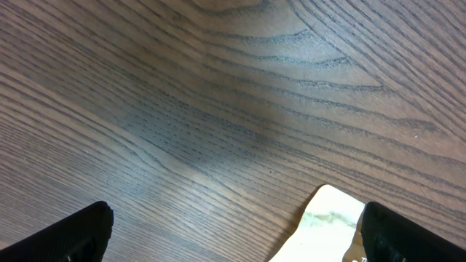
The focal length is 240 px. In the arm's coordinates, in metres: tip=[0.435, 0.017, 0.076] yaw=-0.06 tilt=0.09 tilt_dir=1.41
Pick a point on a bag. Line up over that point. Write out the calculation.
Bag: pixel (331, 211)
Going straight down, the gripper lands at: (232, 135)
Error right in the image ≈ 0.085 m
Error up in the image ≈ -0.070 m
Image right, in the arm's axes = (cos(yaw), sin(yaw)) = (cos(-0.06), sin(-0.06)) = (0.998, -0.060)
Image up, in the arm's axes = (-sin(yaw), cos(yaw)) = (0.060, 0.998)
Move = error right · image right + error up · image up = 0.085 · (0.998, -0.060) + (-0.070) · (0.060, 0.998) = (0.081, -0.075) m
Target = tip + move = (0.435, 0.017) + (0.081, -0.075) = (0.516, -0.058) m
Length of the move = √(0.081² + (-0.075)²) = 0.110 m
Lined up already (within 0.02 m)? 0.110 ≥ 0.02, so no
